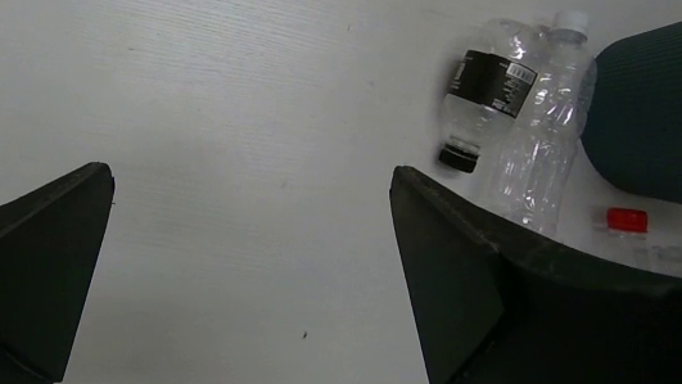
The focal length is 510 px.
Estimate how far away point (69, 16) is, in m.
0.406
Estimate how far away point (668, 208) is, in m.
0.516
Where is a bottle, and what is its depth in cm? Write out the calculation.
Position in the image: (495, 78)
Edge pixels: (449, 167), (521, 23)
Size in the image = sqrt((521 - 449)**2 + (167 - 23)**2) = 161 px
Real size ~ 13.6 cm
Distance = focal length * real size / size in the image = 510 * 13.6 / 161 = 43.1 cm
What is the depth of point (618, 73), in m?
0.434
